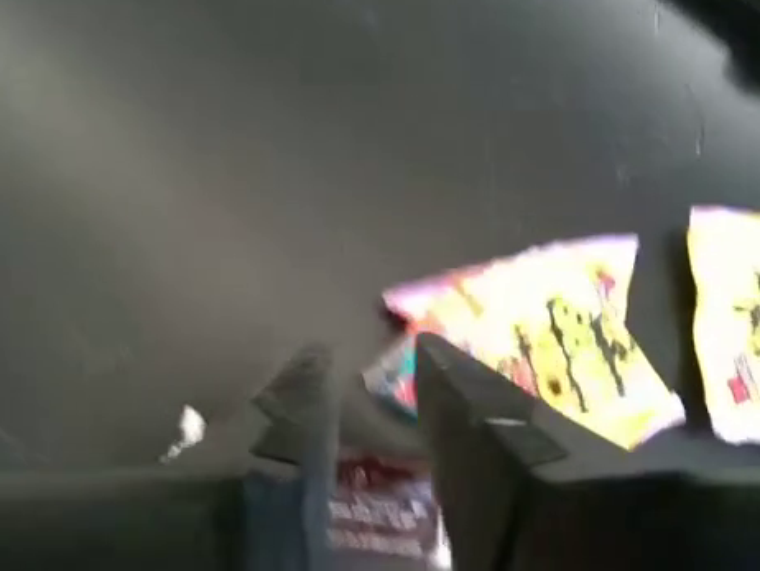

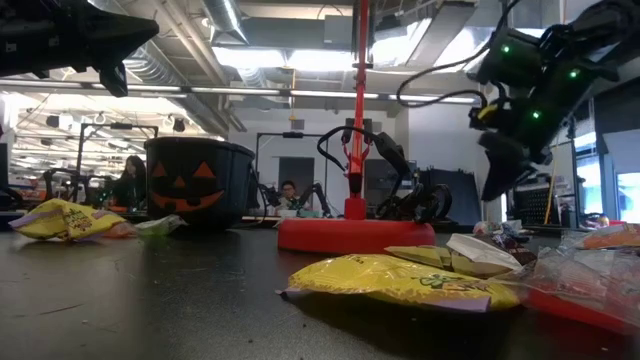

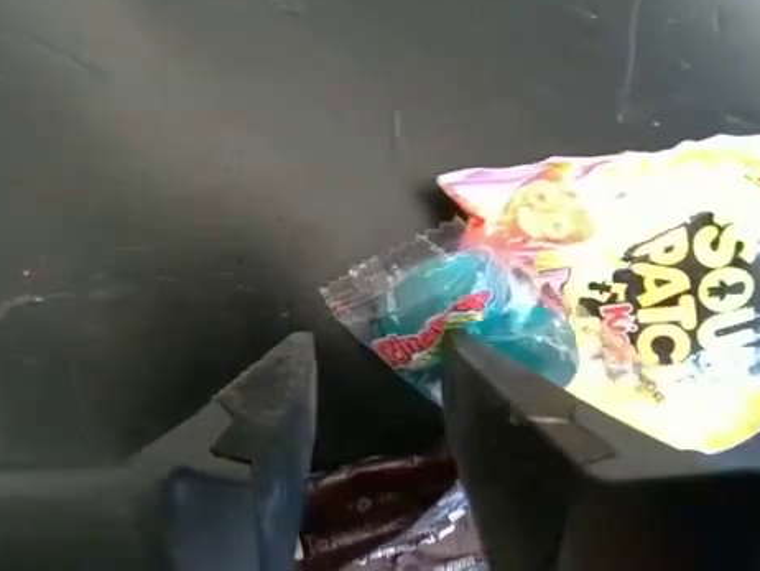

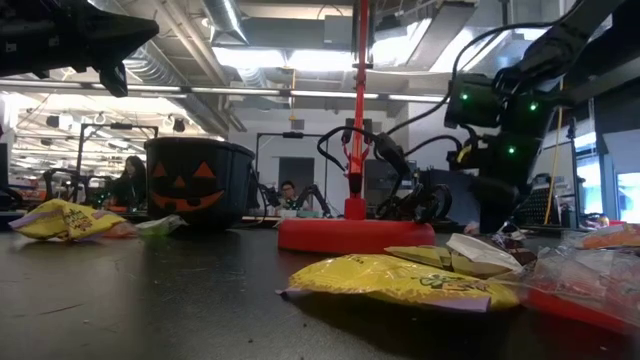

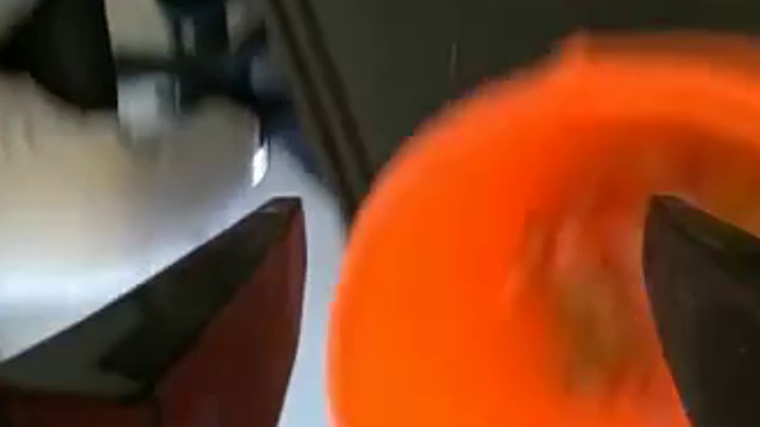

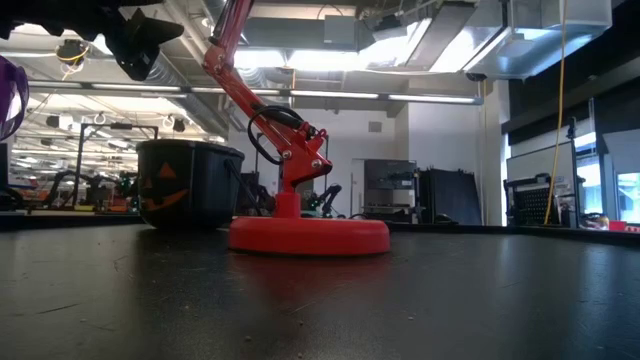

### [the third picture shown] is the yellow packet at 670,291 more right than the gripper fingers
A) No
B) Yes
B) Yes

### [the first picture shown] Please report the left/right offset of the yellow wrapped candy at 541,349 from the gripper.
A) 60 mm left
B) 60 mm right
B) 60 mm right

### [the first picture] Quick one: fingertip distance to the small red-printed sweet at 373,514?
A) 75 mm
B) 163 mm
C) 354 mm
A) 75 mm

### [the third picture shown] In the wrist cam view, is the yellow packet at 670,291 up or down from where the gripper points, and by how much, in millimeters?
16 mm up

